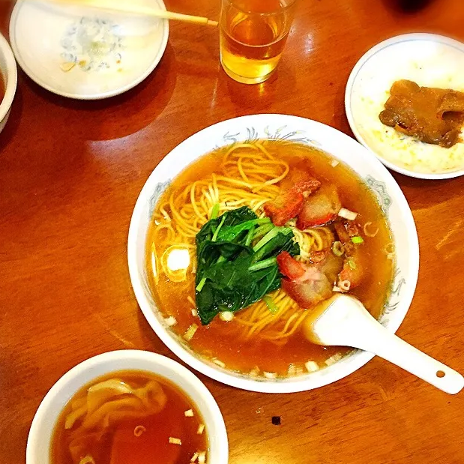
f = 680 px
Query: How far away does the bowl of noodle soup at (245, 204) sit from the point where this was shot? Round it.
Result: About 0.54 m.
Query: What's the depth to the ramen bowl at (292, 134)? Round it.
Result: 0.54 m, roughly.
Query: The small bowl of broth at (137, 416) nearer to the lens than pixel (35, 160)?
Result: Yes.
